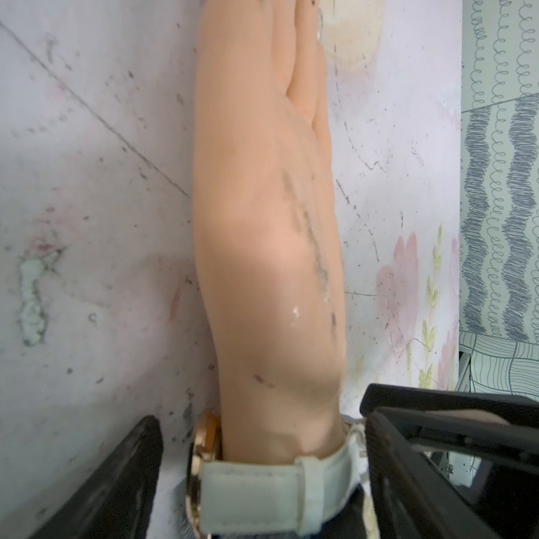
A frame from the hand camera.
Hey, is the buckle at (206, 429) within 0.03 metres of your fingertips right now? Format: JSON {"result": true}
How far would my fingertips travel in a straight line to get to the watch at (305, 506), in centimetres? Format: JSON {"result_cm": 2.3}
